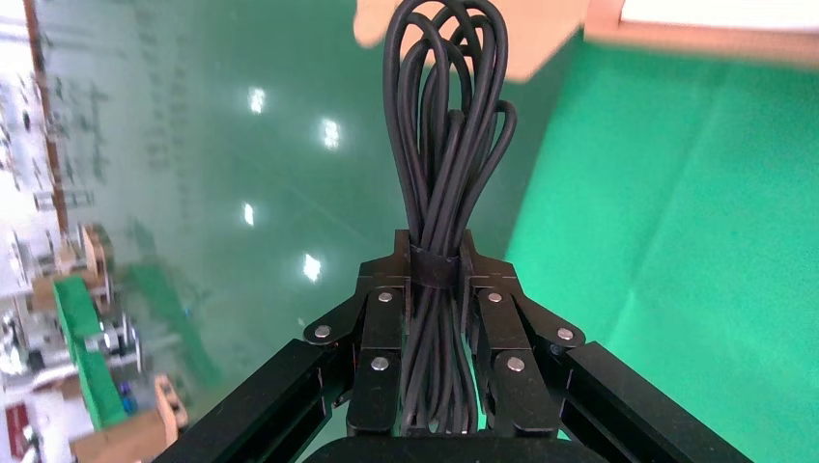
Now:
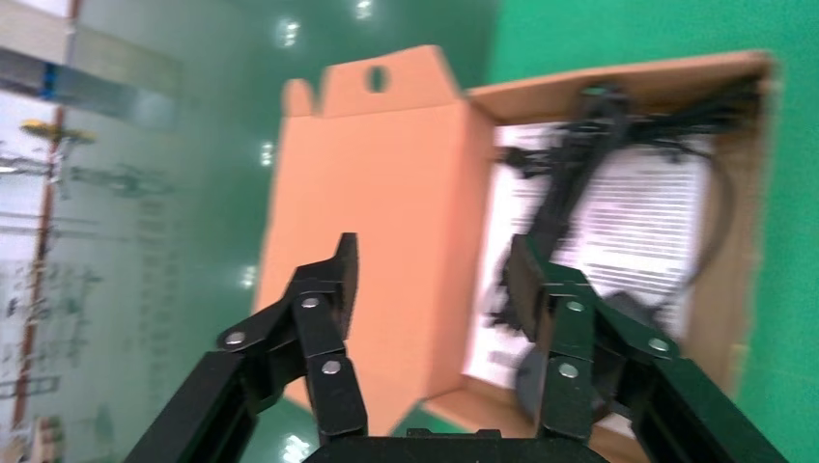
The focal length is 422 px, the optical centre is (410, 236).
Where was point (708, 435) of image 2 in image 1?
on the gripper
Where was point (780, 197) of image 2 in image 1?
out of view
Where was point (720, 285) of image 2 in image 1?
out of view
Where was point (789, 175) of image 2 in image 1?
out of view
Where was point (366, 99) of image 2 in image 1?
out of view
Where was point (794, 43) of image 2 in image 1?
out of view
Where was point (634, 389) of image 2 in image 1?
on the gripper
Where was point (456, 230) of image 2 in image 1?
out of view
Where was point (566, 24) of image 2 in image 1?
out of view
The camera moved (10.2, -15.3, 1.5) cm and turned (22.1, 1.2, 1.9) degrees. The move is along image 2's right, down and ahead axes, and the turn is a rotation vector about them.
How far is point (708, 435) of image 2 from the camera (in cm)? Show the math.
Match in image 1: it moves with the camera, so can't triangulate
Depth by eye ≈ 8.1 cm
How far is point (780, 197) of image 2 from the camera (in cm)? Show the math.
Match in image 1: out of view, so can't triangulate
Depth by eye ≈ 21.9 cm
